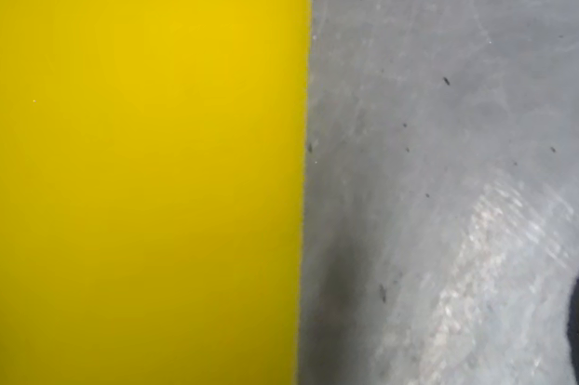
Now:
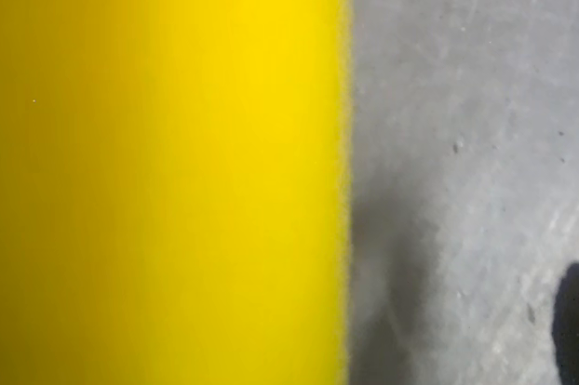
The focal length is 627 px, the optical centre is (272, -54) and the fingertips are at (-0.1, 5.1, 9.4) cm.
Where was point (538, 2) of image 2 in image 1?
[381, 8]
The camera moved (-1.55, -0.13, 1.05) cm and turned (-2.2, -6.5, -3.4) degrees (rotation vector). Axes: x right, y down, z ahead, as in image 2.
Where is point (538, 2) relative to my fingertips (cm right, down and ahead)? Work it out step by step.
In image 1: (381, 8)
Lens distortion: small
Corrected for the turn = (381, 8) rotated by (2.2, 6.5, 3.4) degrees = (452, -6)
Parallax in x = 452 - 538 = -86 px
Pixels from centre = 452 - 272 = 180 px
Depth = (focal length · move right - pixels from centre · move ahead) / parallax = (627 · (-1.55) - 180 · 1.05) / (-86) = (-971.85 - 189) / (-86) = -1160.85 / (-86) = 13.5 cm
Right of the camera = (x - centre x) · depth / focal length = (538 - 272) · 13.5 / 627 = 5.7 cm
Down from the camera = (y - centre y) · depth / focal length = (2 - (-54)) · 13.5 / 627 = 1.2 cm
From the fingertips = (right, down, depth) - fingertips = (5.7, 1.2, 13.5) - (-0.1, 5.1, 9.4) = (5.8, -3.9, 4.1) cm
Is that point where the fingertips would close? no
